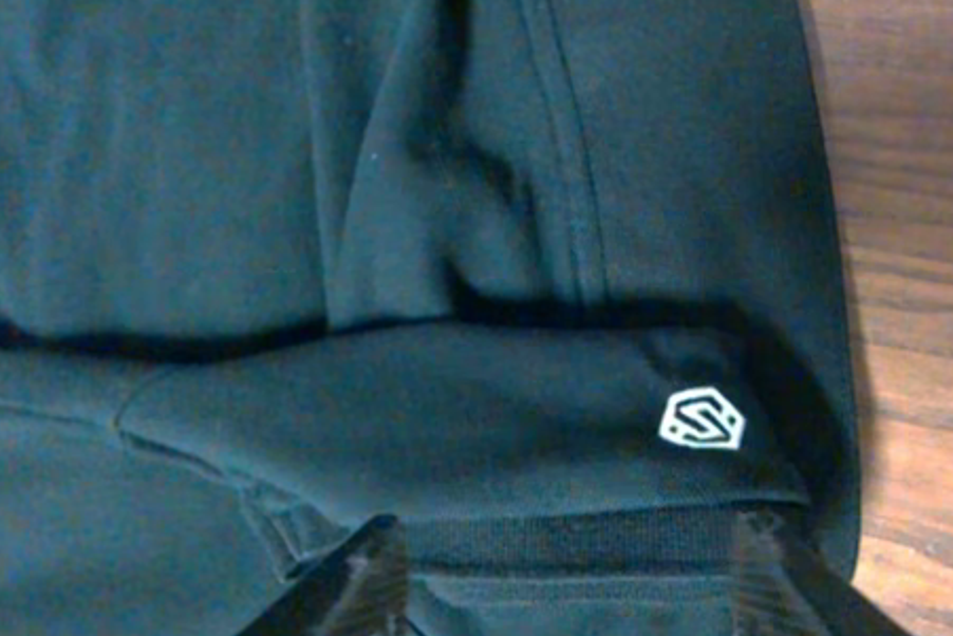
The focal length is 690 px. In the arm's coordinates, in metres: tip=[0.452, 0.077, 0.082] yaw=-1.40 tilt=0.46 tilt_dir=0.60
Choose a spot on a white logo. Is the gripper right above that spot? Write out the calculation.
White logo: at (704, 423)
Spot straight below the gripper: (622, 465)
Offset right in the picture ~ 0.018 m
Offset up in the picture ~ 0.010 m
Picture right, in the arm's axes = (cos(yaw), sin(yaw)) = (cos(-1.40), sin(-1.40)) = (0.170, -0.985)
Picture up, in the arm's axes = (-sin(yaw), cos(yaw)) = (0.985, 0.170)
Move = offset right * picture right + offset up * picture up = 0.018 * (0.170, -0.985) + 0.010 * (0.985, 0.170) = (0.013, -0.016) m
Goal = tip + move = (0.452, 0.077) + (0.013, -0.016) = (0.465, 0.061) m
Distance to move = sqrt(0.013**2 + (-0.016)**2) = 0.021 m
Lined up (within 0.02 m)? 0.021 >= 0.02, so no
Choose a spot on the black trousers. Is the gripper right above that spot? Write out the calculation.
Black trousers: at (366, 206)
Spot straight below the gripper: (622, 465)
Offset right in the picture ~ -0.072 m
Offset up in the picture ~ 0.064 m
Picture right, in the arm's axes = (cos(yaw), sin(yaw)) = (cos(-1.40), sin(-1.40)) = (0.170, -0.985)
Picture up, in the arm's axes = (-sin(yaw), cos(yaw)) = (0.985, 0.170)
Move = offset right * picture right + offset up * picture up = -0.072 * (0.170, -0.985) + 0.064 * (0.985, 0.170) = (0.051, 0.082) m
Goal = tip + move = (0.452, 0.077) + (0.051, 0.082) = (0.503, 0.159) m
Distance to move = sqrt(0.051**2 + 0.082**2) = 0.097 m
Lined up (within 0.02 m)? 0.097 >= 0.02, so no
